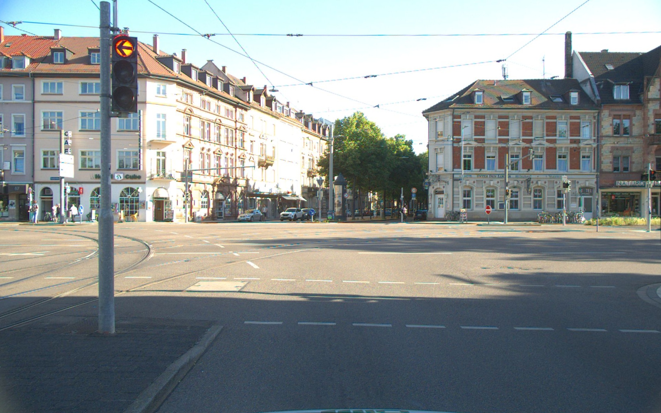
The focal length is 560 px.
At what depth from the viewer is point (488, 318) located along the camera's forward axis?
759 centimetres

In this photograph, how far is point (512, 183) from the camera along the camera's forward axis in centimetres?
5795

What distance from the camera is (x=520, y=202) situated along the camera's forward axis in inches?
2290

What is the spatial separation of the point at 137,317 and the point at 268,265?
608 centimetres

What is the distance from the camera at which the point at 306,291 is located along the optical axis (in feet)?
30.7

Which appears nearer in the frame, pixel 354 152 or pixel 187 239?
pixel 187 239

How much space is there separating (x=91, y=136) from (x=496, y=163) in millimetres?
41999

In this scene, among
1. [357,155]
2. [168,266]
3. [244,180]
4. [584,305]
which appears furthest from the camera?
[244,180]

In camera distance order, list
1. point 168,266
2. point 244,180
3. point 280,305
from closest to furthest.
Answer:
1. point 280,305
2. point 168,266
3. point 244,180

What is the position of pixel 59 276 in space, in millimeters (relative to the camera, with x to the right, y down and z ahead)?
(-5463, 1379, 10979)

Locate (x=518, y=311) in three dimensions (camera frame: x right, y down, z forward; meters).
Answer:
(2.66, 1.50, 8.08)

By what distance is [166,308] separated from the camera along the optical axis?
7629mm

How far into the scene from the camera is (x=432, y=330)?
6.82 m

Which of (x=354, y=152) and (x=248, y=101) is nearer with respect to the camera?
(x=354, y=152)

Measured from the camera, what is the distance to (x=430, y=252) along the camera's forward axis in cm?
1730

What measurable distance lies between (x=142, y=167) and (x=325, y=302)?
52.6 m

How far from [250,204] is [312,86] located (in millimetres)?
58581

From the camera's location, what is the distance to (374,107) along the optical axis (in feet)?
78.3

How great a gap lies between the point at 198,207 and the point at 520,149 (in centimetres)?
3581

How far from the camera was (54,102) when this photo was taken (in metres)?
57.1

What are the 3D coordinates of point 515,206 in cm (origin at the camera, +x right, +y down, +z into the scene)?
(1893, 31, 5854)

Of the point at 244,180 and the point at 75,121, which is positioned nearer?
the point at 75,121

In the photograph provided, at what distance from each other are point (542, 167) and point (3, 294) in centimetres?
5657
